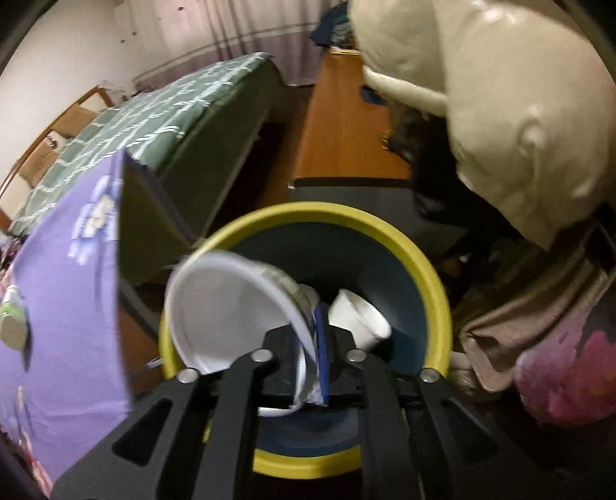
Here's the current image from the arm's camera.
camera-to-point at (141, 80) distance ... 1905 millimeters
the point at (317, 274) depth estimate ... 279 millimeters
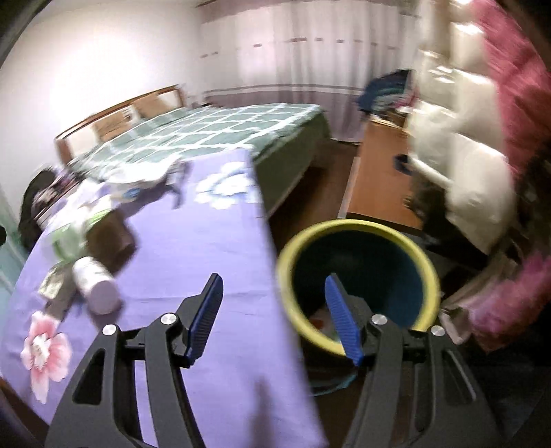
camera-to-point at (105, 122) distance ... 1576 millimeters
the point at (375, 225) depth estimate ... 331 millimeters
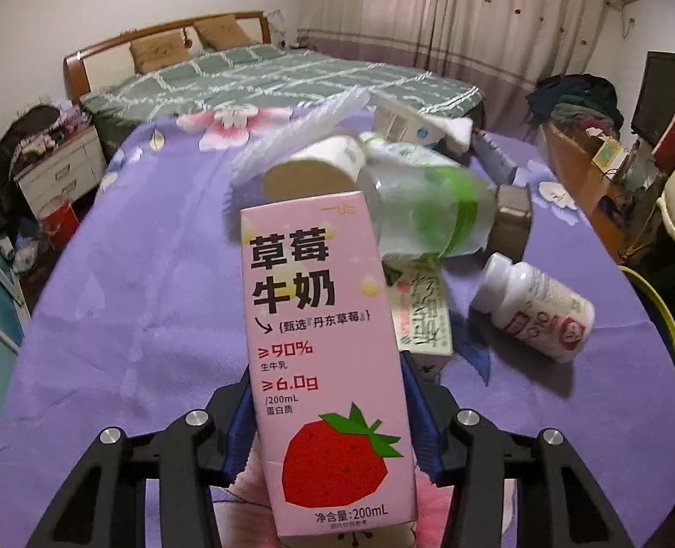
camera-to-point at (405, 141) distance ... 291 millimeters
the point at (138, 63) depth estimate ... 1344 millimeters
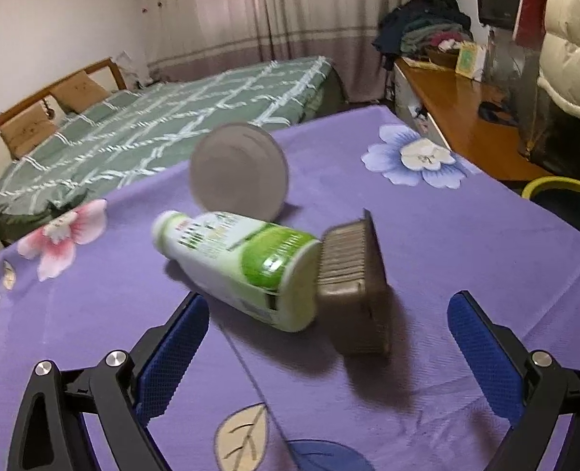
camera-to-point at (251, 98) distance ... 1184 millimeters
the point at (273, 254) depth estimate ... 156 millimeters
